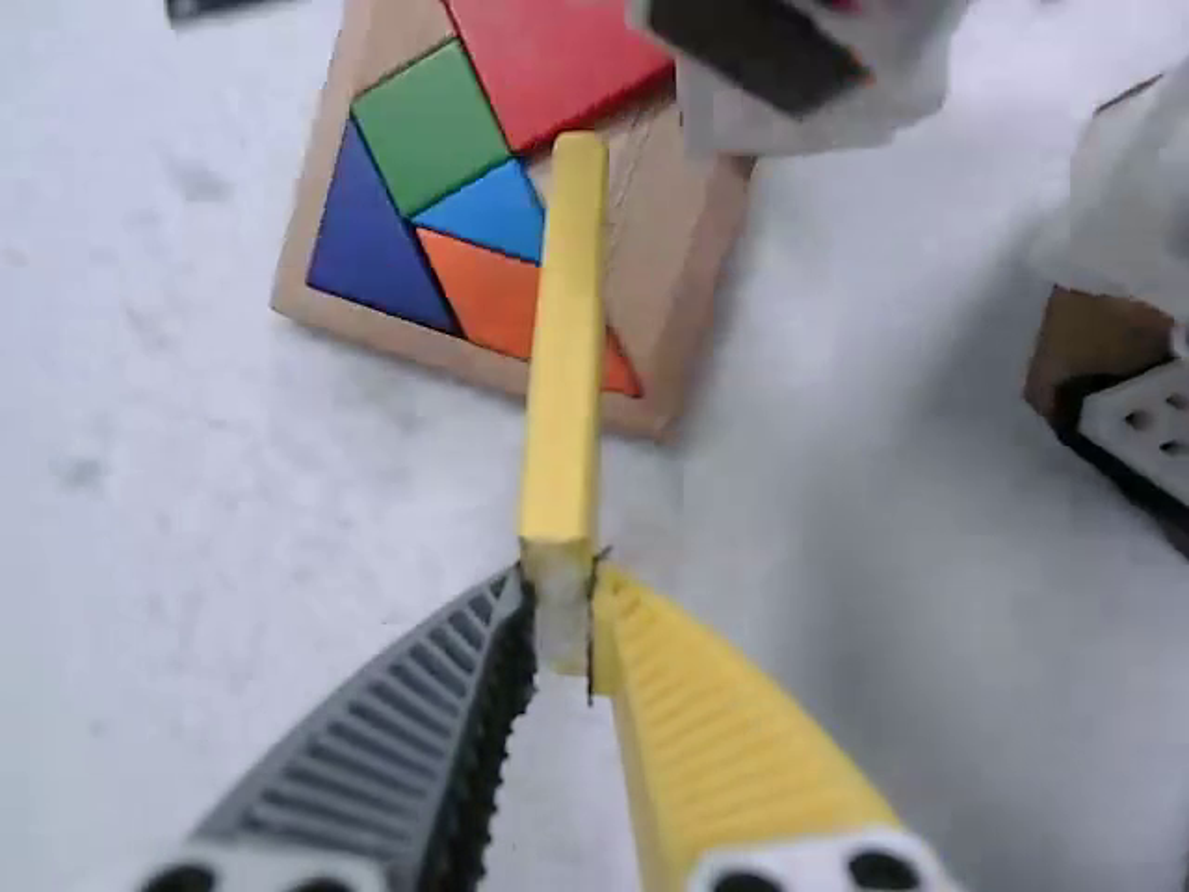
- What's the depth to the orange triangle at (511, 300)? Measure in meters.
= 0.232
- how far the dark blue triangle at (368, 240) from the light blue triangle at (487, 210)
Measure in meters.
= 0.036
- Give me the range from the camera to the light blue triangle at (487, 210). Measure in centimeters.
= 23.2
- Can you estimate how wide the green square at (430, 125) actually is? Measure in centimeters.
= 3.6
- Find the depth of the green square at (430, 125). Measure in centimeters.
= 23.4
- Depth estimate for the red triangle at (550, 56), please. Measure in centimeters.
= 22.1
